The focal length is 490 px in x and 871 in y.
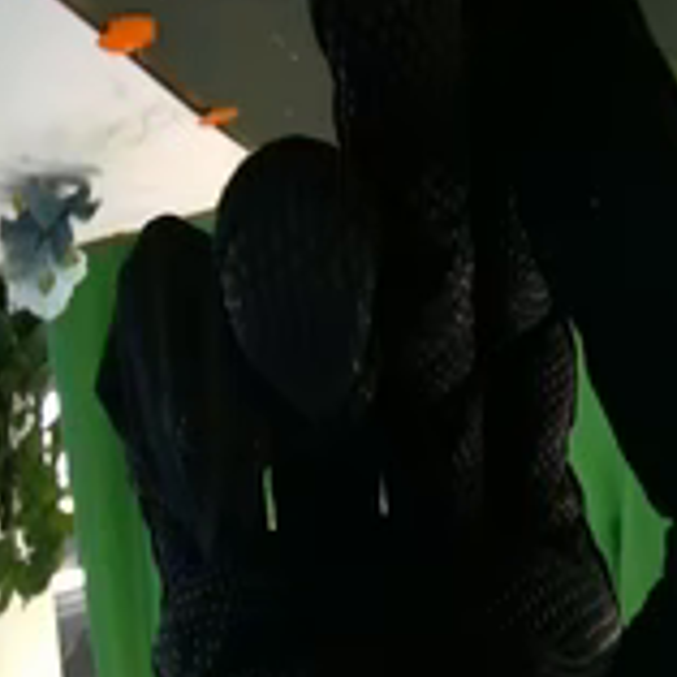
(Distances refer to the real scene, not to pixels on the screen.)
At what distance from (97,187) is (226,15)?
0.197 meters

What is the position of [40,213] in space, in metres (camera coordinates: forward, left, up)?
(0.318, 0.183, 0.044)

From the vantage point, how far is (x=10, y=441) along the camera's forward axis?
2671mm

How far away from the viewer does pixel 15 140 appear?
0.236 metres

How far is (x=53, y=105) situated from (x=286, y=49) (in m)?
0.099

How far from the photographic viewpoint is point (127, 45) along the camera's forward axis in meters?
0.182

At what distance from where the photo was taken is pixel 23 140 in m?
0.238

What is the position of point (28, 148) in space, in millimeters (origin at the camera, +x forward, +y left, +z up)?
(248, 149, 52)

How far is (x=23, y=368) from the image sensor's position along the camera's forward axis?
8.663ft

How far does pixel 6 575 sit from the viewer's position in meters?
2.673

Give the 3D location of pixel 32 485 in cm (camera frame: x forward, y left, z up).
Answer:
(270.7, 157.0, -41.9)

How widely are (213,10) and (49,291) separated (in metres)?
0.244

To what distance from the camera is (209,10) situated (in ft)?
0.558

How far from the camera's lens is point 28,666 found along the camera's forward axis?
3.045 m

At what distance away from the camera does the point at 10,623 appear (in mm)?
2948

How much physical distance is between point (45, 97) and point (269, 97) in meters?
0.093
